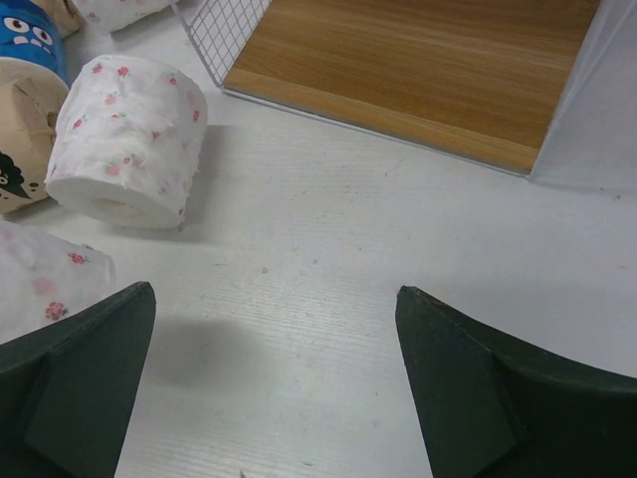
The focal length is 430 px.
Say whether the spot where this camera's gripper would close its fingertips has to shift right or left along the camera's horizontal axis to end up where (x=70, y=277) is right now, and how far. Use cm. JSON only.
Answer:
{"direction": "left", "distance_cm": 10.9}

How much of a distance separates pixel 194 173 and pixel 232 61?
0.467 ft

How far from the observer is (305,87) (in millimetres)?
404

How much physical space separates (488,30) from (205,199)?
0.959 feet

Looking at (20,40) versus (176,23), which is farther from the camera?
(176,23)

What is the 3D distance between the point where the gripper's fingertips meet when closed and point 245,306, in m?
0.216

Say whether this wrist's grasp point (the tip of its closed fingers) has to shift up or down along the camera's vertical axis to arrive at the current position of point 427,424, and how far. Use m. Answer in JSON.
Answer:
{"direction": "down", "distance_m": 0.032}

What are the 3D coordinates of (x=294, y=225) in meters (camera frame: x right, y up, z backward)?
(-0.022, 0.012, -0.373)

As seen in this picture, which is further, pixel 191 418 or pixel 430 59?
pixel 430 59

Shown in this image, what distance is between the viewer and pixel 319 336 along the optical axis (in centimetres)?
33.7

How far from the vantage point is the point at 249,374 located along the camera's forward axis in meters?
0.337

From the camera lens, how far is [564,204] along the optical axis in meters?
0.338

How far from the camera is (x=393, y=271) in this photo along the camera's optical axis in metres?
0.344

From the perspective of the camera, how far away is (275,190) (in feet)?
1.272

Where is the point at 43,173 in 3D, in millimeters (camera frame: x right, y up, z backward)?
(-246, 58, -364)

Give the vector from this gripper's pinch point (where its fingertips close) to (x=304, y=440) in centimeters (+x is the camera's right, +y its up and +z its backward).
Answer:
(0.5, -12.8, -16.5)

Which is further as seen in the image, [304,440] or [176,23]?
[176,23]

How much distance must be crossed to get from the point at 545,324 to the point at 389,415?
12.6 centimetres

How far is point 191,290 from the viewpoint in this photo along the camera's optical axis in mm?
370

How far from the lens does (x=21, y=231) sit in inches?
7.90

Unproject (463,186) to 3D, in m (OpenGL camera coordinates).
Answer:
(0.115, 0.042, -0.357)

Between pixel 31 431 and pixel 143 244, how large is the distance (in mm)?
344

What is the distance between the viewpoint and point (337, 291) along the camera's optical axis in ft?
1.136

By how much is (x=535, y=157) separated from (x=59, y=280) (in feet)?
1.092

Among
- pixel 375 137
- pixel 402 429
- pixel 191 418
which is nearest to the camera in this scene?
pixel 402 429

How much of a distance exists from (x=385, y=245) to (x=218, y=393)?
0.582ft

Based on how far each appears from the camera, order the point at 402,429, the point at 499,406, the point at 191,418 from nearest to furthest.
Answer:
the point at 499,406, the point at 402,429, the point at 191,418
